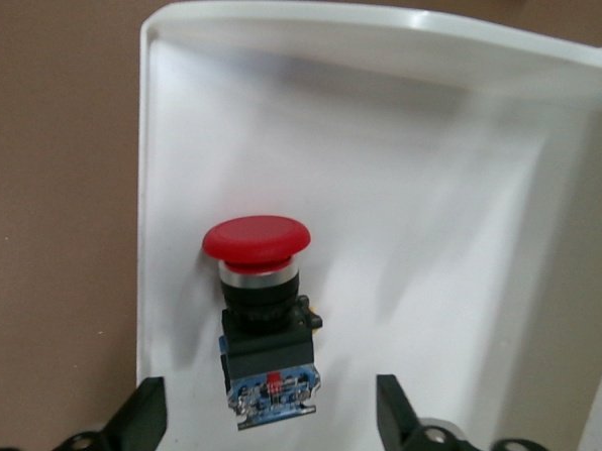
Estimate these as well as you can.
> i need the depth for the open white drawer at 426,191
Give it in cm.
approx. 17.4 cm
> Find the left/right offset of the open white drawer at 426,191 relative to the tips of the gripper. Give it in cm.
right 6.9 cm
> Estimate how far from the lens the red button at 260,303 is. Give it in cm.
approx. 13.8 cm
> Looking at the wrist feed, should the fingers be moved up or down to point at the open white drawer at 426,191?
up
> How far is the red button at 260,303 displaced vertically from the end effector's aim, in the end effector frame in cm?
up 4.1 cm
